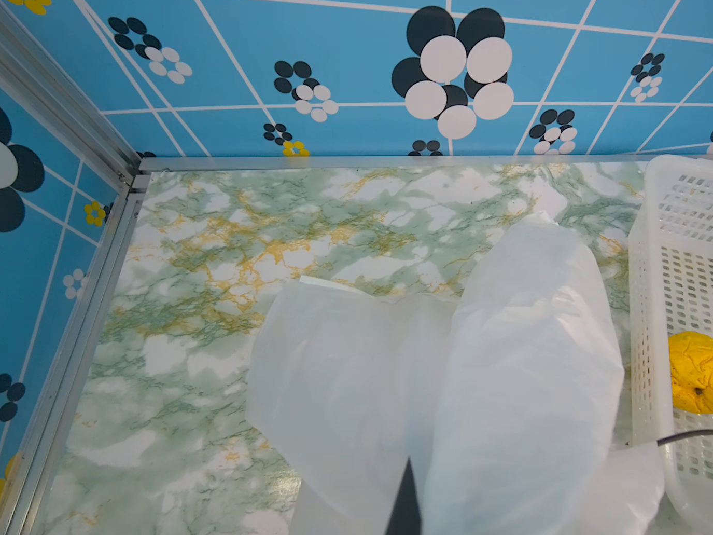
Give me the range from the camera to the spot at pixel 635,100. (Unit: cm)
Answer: approx. 41 cm
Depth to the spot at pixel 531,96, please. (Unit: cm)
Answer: approx. 43 cm
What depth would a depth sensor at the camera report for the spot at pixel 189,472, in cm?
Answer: approx. 37 cm
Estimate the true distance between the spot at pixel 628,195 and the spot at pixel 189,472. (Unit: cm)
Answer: approx. 61 cm
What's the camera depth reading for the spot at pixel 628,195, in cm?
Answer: approx. 43 cm
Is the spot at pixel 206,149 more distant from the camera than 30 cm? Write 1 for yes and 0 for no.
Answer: 1
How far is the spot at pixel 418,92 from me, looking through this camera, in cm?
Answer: approx. 44 cm
